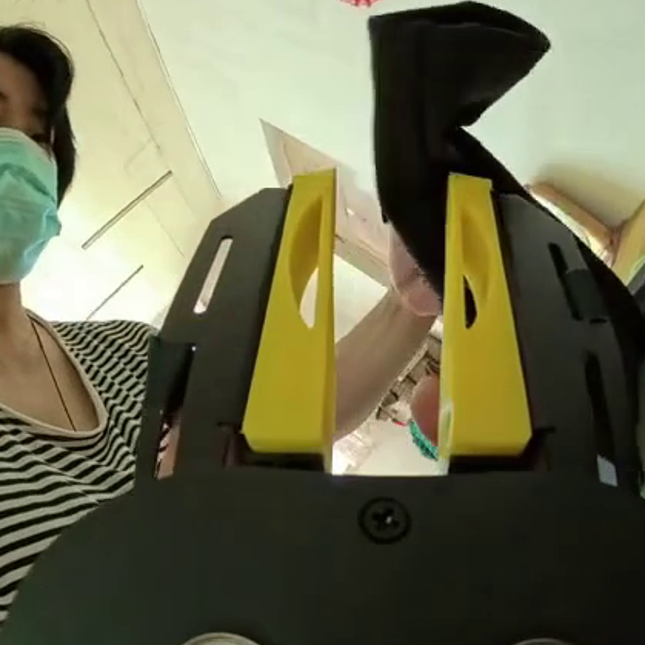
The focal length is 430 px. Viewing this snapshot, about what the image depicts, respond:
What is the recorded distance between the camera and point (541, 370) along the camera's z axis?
2.79 inches

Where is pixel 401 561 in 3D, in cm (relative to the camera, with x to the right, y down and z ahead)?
(0.8, 3.0, 5.1)

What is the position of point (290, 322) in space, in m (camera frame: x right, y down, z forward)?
(-0.006, 0.000, 0.082)

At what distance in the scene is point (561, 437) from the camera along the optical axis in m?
0.063

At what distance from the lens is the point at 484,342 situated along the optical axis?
75 millimetres

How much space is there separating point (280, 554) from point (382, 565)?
1.2cm

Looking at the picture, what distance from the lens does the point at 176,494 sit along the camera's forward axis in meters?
0.059

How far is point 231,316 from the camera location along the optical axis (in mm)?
84

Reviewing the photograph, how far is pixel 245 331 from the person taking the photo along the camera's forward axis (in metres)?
0.081

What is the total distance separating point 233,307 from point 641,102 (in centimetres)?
95.5

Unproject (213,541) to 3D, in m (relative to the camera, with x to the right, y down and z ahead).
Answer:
(-0.015, 0.029, 0.054)

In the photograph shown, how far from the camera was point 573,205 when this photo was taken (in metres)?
1.006

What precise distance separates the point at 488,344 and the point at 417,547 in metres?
0.038

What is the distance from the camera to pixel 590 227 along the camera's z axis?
38.59 inches

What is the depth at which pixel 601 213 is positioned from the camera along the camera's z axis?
0.962m
